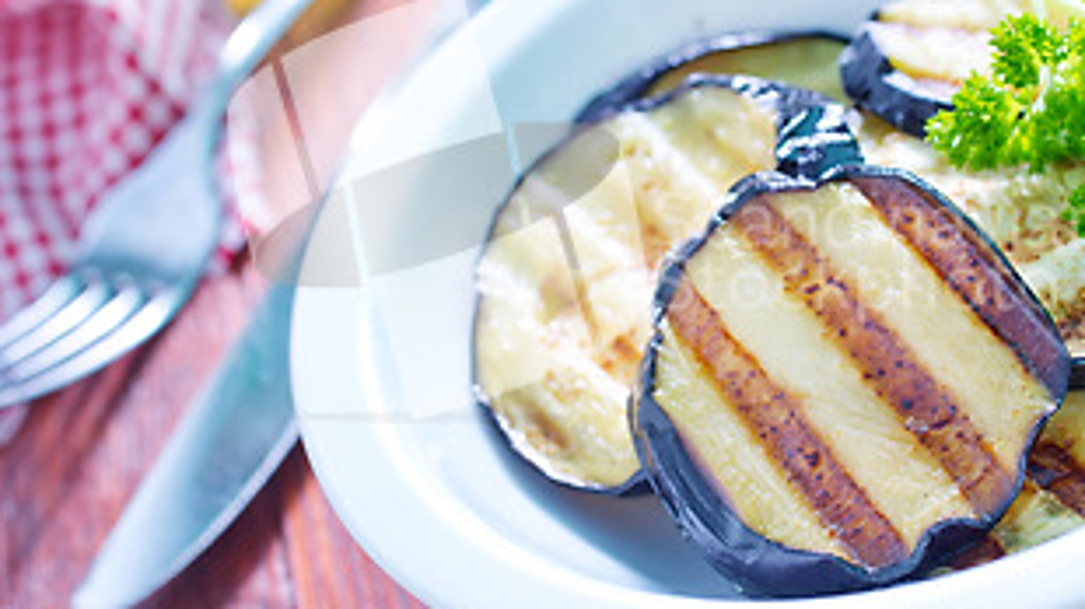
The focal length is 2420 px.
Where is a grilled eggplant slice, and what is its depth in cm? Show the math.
Position in the image: (841, 383)
Opposite edges: (736, 582), (939, 197)
Size in the image = √((939 − 736)² + (582 − 197)²) = 435 px
Real size ≈ 6.8 cm
Depth = focal length × real size ÷ size in the image = 2420 × 6.8 ÷ 435 = 37.8 cm
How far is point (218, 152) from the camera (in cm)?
55.6
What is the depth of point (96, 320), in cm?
52.3
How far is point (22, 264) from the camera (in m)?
0.56
